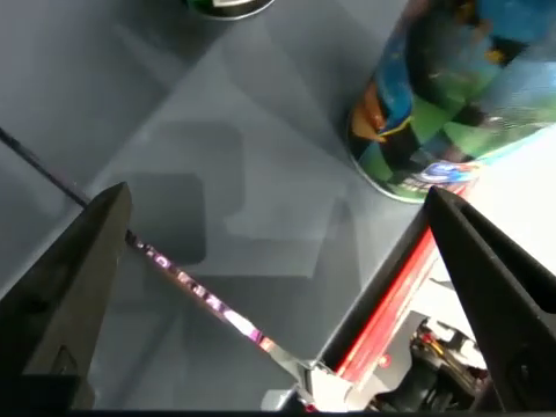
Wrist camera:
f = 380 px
Q: Depth-wise, point (470, 86) or point (293, 75): which comes first?
A: point (470, 86)
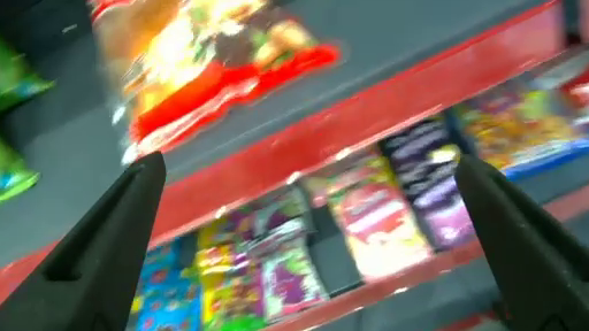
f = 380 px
Q: Depth-wise, point (534, 128) or point (576, 23): which comes first?
A: point (576, 23)
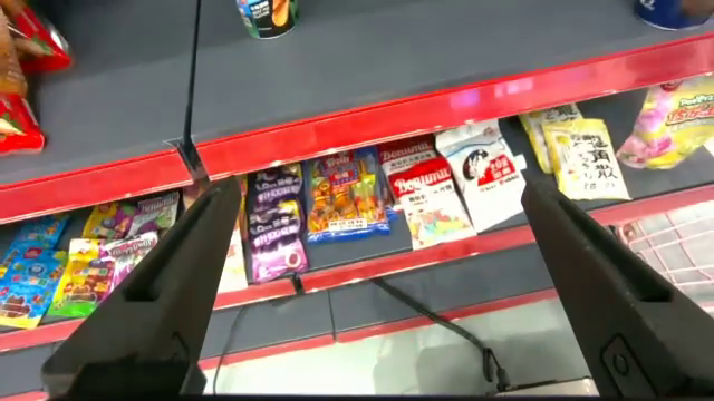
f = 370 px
Q: Depth-wise, point (353, 315) or point (373, 21): which comes first?
A: point (373, 21)
